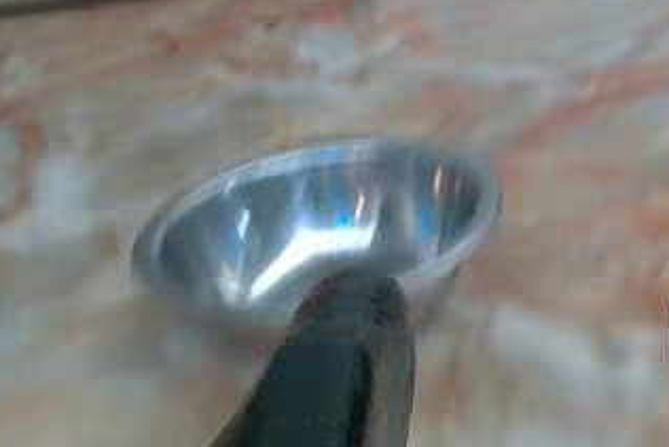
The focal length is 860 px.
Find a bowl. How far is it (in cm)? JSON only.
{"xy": [246, 242], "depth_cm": 32.8}
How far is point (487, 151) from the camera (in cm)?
43.6
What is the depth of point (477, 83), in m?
0.533
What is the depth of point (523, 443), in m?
0.244
